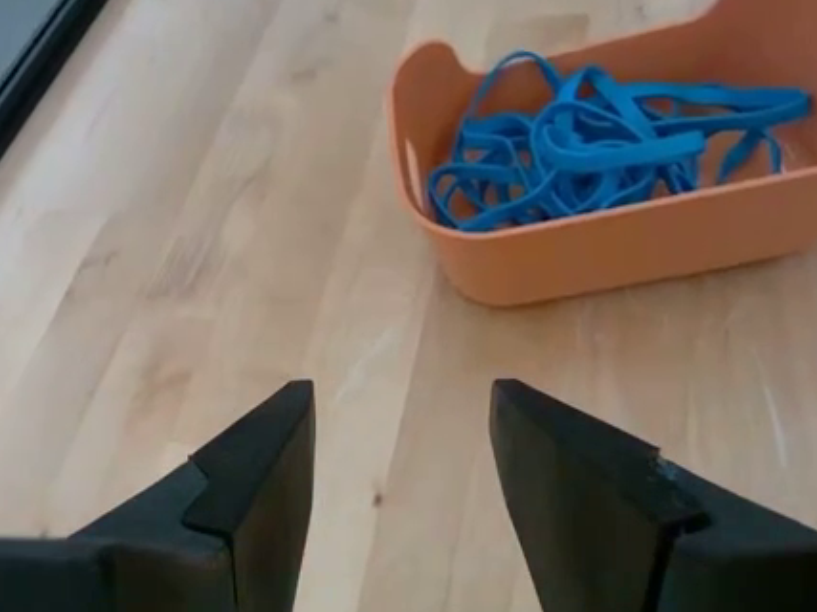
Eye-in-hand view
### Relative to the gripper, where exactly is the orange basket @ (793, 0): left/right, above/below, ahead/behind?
right 14.7 centimetres; up 8.4 centimetres; forward 14.4 centimetres

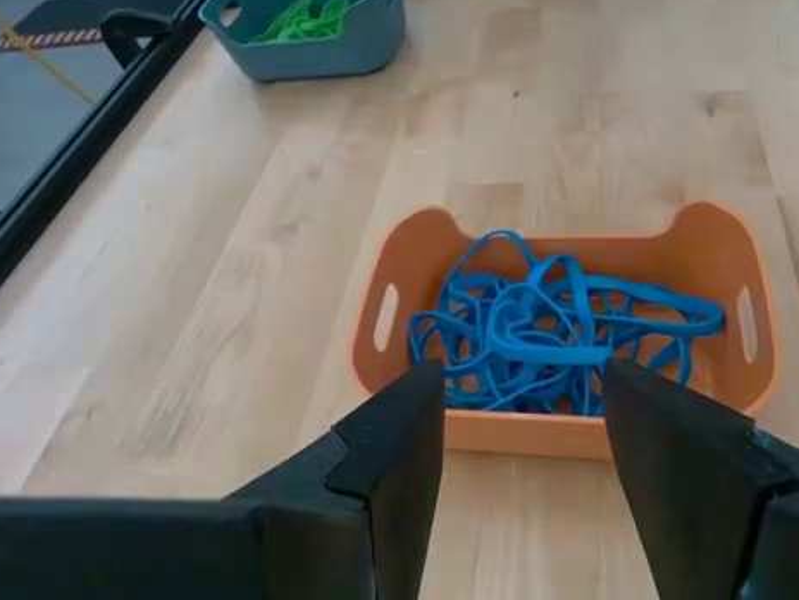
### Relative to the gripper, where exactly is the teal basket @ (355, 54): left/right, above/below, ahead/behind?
left 10.3 centimetres; up 8.4 centimetres; forward 37.3 centimetres

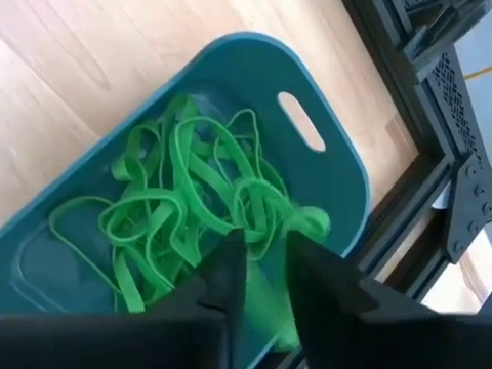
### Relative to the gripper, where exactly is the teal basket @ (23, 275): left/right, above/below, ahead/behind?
left 10.2 centimetres; down 2.9 centimetres; forward 2.3 centimetres

